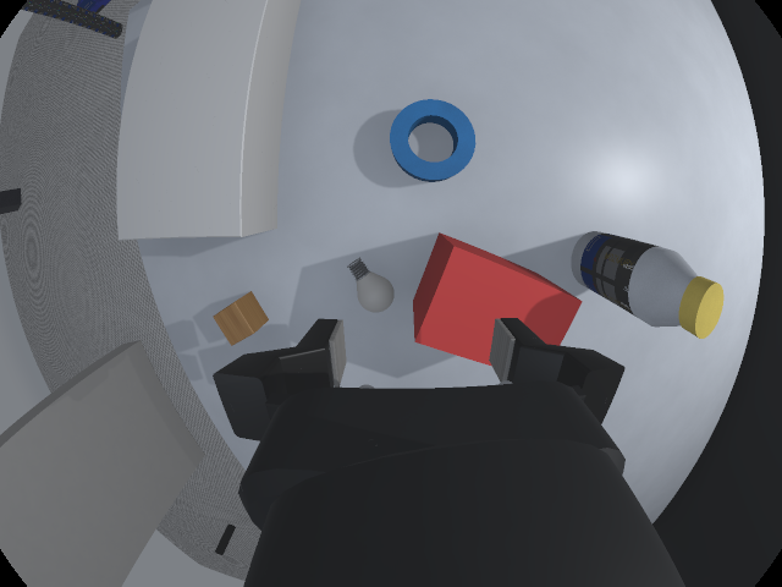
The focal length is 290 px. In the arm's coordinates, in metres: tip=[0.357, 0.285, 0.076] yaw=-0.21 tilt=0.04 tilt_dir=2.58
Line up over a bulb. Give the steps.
Bulb: pixel (372, 287)
Spot straight below the gripper: (414, 282)
Error right in the image ≈ -0.029 m
Error up in the image ≈ 0.002 m
Image right, in the arm's axes = (cos(yaw), sin(yaw)) = (cos(-0.21), sin(-0.21)) = (0.978, -0.208)
Image up, in the arm's axes = (-sin(yaw), cos(yaw)) = (0.208, 0.978)
Move = error right × image right + error up × image up = -0.029 × (0.978, -0.208) + 0.002 × (0.208, 0.978) = (-0.028, 0.008) m
Target = tip + move = (0.357, 0.285) + (-0.028, 0.008) = (0.329, 0.293) m
Distance to move = √((-0.028)² + 0.008²) = 0.029 m
Lined up already (within 0.02 m)? 0.029 ≥ 0.02, so no
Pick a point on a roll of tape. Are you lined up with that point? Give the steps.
Roll of tape: pixel (442, 119)
Spot straight below the gripper: (414, 282)
Error right in the image ≈ 0.019 m
Error up in the image ≈ 0.114 m
Image right, in the arm's axes = (cos(yaw), sin(yaw)) = (cos(-0.21), sin(-0.21)) = (0.978, -0.208)
Image up, in the arm's axes = (-sin(yaw), cos(yaw)) = (0.208, 0.978)
Move = error right × image right + error up × image up = 0.019 × (0.978, -0.208) + 0.114 × (0.208, 0.978) = (0.042, 0.108) m
Target = tip + move = (0.357, 0.285) + (0.042, 0.108) = (0.399, 0.393) m
Distance to move = √(0.042² + 0.108²) = 0.116 m
Lined up (within 0.02 m)? 0.116 ≥ 0.02, so no
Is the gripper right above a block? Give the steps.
Block: pixel (484, 300)
Spot straight below the gripper: (414, 282)
Error right in the image ≈ 0.035 m
Error up in the image ≈ 0.008 m (as if seen from straight overhead; perspective puts the point's pixel below the landing spot)
Image right, in the arm's axes = (cos(yaw), sin(yaw)) = (cos(-0.21), sin(-0.21)) = (0.978, -0.208)
Image up, in the arm's axes = (-sin(yaw), cos(yaw)) = (0.208, 0.978)
Move = error right × image right + error up × image up = 0.035 × (0.978, -0.208) + 0.008 × (0.208, 0.978) = (0.036, 0.001) m
Target = tip + move = (0.357, 0.285) + (0.036, 0.001) = (0.393, 0.286) m
Distance to move = √(0.036² + 0.001²) = 0.036 m
Lined up (within 0.02 m)? 0.036 ≥ 0.02, so no
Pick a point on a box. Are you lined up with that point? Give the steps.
Box: pixel (204, 119)
Spot straight below the gripper: (414, 282)
Error right in the image ≈ -0.130 m
Error up in the image ≈ 0.122 m
Image right, in the arm's axes = (cos(yaw), sin(yaw)) = (cos(-0.21), sin(-0.21)) = (0.978, -0.208)
Image up, in the arm's axes = (-sin(yaw), cos(yaw)) = (0.208, 0.978)
Move = error right × image right + error up × image up = -0.130 × (0.978, -0.208) + 0.122 × (0.208, 0.978) = (-0.102, 0.146) m
Target = tip + move = (0.357, 0.285) + (-0.102, 0.146) = (0.255, 0.431) m
Distance to move = √((-0.102)² + 0.146²) = 0.178 m
Lined up (within 0.02 m)? 0.178 ≥ 0.02, so no
